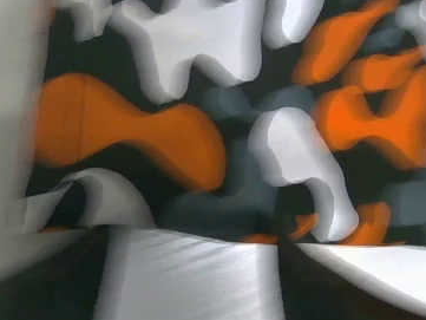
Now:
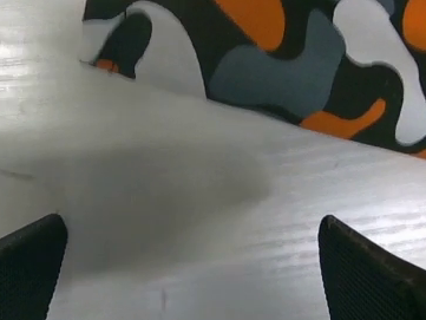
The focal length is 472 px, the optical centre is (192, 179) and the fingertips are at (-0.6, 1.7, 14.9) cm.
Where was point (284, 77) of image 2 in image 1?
[230, 212]
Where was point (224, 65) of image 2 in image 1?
[173, 212]
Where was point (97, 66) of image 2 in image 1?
[42, 231]
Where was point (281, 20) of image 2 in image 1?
[222, 154]
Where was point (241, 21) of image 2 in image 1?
[186, 162]
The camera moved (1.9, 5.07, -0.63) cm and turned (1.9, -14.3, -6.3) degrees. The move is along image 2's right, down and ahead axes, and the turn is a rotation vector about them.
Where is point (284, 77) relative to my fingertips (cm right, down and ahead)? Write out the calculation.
Same point in image 1: (230, 212)
Lens distortion: small
Corrected for the turn = (230, 212) rotated by (-1.9, 14.3, 6.3) degrees = (349, 241)
Shift in y = 241 - 77 = 164 px
Pixels from centre = 241 - 179 = 62 px
Depth = (focal length * move down - pixels from centre * move ahead) / shift = (472 * 5.07 - 62 * (-0.63)) / 164 = (2393.04 - (-39.06)) / 164 = 2432.1 / 164 = 14.8 cm
Right of the camera = (x - centre x) * depth / focal length = (284 - 192) * 14.8 / 472 = 2.9 cm
Down from the camera = (y - centre y) * depth / focal length = (77 - 179) * 14.8 / 472 = -3.2 cm
From the fingertips = (right, down, depth) - fingertips = (2.9, -3.2, 14.8) - (-0.6, 1.7, 14.9) = (3.5, -4.9, -0.1) cm
If I closed now, would that point be between the fingertips? no
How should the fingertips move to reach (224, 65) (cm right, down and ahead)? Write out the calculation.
Same point in image 1: (173, 212)
Lens distortion: small
Corrected for the turn = (173, 212) rotated by (-1.9, 14.3, 6.3) degrees = (288, 233)
Shift in y = 233 - 65 = 168 px
Pixels from centre = 233 - 179 = 54 px
Depth = (focal length * move down - pixels from centre * move ahead) / shift = (472 * 5.07 - 54 * (-0.63)) / 168 = (2393.04 - (-34.02)) / 168 = 2427.06 / 168 = 14.4 cm
Right of the camera = (x - centre x) * depth / focal length = (224 - 192) * 14.4 / 472 = 1.0 cm
Down from the camera = (y - centre y) * depth / focal length = (65 - 179) * 14.4 / 472 = -3.5 cm
From the fingertips = (right, down, depth) - fingertips = (1.0, -3.5, 14.4) - (-0.6, 1.7, 14.9) = (1.6, -5.2, -0.5) cm
If I closed now, would that point be between the fingertips? no
